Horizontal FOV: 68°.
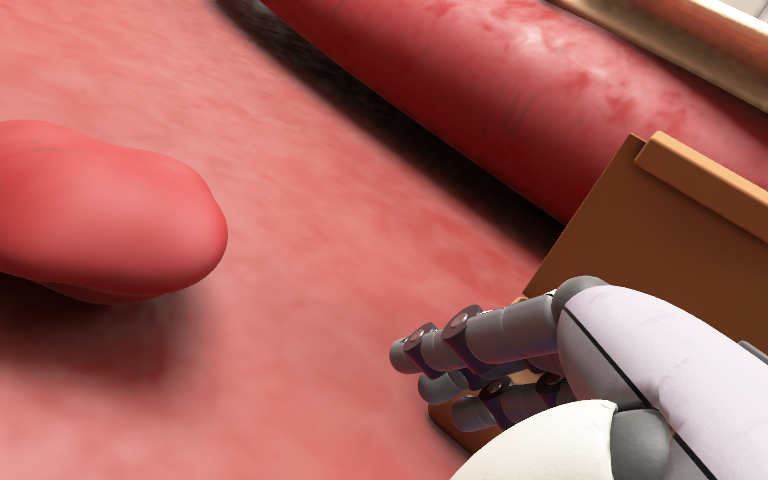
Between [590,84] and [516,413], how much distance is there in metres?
0.464

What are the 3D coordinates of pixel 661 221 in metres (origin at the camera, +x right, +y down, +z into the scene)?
(0.168, -0.011, 0.347)

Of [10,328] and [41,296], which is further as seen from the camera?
[41,296]

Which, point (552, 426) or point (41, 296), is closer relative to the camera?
point (552, 426)

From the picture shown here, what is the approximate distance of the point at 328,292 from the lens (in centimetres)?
40.8

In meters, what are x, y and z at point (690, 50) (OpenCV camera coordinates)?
(0.304, -0.188, 0.570)

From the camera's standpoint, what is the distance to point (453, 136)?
2.145 ft

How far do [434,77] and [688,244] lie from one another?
0.354 m

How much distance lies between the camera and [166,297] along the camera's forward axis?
1.103 ft

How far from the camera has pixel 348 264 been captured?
449 mm

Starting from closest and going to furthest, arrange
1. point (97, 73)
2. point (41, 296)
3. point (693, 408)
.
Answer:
point (693, 408) < point (41, 296) < point (97, 73)

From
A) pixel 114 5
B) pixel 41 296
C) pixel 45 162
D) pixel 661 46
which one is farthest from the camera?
pixel 114 5

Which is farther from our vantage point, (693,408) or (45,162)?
(45,162)

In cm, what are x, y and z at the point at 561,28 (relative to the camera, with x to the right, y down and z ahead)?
(18.3, -21.8, 59.2)

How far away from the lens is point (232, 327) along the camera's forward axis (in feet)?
1.112

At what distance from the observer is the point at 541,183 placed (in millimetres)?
593

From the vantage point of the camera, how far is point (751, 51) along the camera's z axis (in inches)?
20.31

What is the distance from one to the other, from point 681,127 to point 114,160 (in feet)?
1.563

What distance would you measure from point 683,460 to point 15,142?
1.112 ft

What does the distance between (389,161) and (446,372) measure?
1.665 ft

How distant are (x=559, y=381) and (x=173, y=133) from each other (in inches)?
17.19

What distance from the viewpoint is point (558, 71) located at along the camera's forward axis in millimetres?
566

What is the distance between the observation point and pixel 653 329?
88 mm
